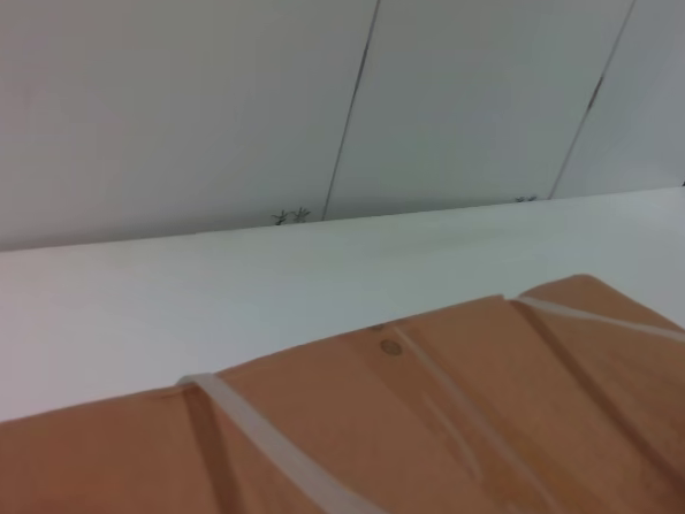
please estimate depth for the surface at column 314, row 222
Measure in inches.
About 31 inches
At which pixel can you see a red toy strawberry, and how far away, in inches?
Not in the image
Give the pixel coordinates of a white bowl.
Not in this picture
I want to know how far the strap at column 284, row 457 is from the camera. Measure in inches.
About 17 inches
Where along the depth axis is the surface at column 345, row 60, counting from the camera (inches)?
About 28 inches
